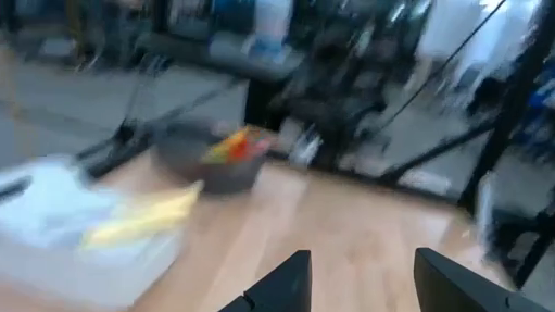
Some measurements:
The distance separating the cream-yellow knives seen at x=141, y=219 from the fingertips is 367 millimeters.
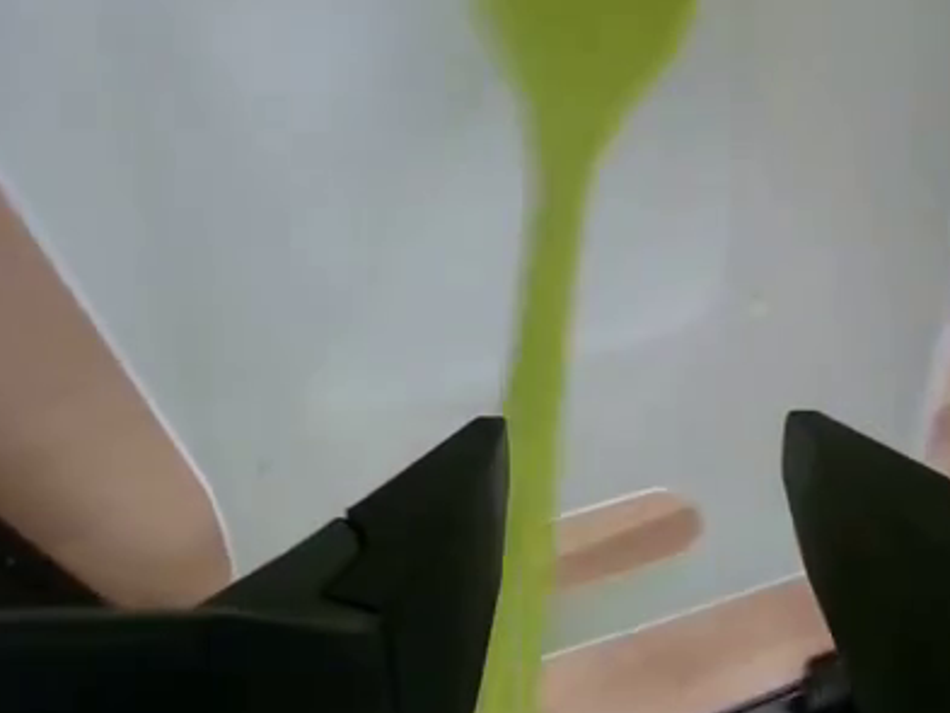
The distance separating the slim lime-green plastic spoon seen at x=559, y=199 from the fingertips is 98 millimeters.
